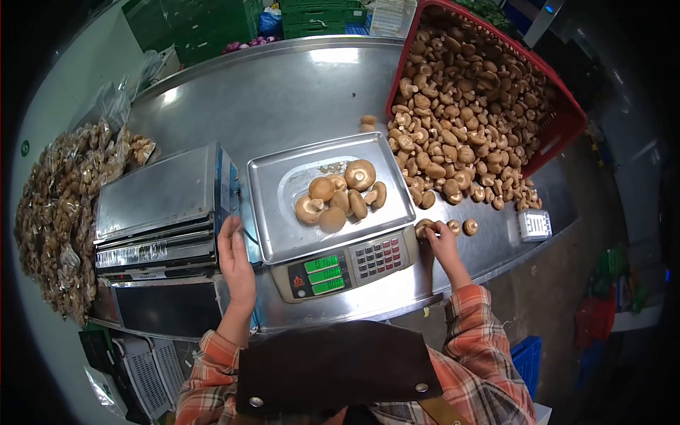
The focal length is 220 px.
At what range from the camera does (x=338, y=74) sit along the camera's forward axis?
711 millimetres

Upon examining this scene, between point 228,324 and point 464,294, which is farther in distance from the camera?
point 464,294

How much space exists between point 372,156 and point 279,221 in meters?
0.256

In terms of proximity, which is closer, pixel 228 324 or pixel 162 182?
pixel 228 324

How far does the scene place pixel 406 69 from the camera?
51.8 cm

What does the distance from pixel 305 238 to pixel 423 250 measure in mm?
315

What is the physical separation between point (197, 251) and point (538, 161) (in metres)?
1.014

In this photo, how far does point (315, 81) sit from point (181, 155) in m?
0.539

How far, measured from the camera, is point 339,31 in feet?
4.904

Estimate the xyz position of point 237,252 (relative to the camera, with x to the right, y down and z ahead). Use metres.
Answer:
(-0.162, 0.059, 0.299)

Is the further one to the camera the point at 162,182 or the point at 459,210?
the point at 459,210

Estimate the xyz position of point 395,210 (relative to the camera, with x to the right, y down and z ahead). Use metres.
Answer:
(0.111, -0.005, 0.469)

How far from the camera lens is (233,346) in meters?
0.255

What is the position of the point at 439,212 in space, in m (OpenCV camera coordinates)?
(0.268, -0.001, 0.578)

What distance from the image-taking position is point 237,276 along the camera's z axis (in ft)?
0.936

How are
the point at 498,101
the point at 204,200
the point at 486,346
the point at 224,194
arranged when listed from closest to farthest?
the point at 486,346
the point at 204,200
the point at 224,194
the point at 498,101

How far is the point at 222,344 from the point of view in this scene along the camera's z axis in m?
0.247

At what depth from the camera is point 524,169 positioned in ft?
1.958

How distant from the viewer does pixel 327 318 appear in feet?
1.586

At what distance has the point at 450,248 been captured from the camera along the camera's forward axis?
0.448 m

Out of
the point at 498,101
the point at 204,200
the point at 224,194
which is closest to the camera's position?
the point at 204,200

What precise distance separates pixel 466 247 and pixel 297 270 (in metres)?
0.468

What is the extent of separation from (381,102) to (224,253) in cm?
71.5
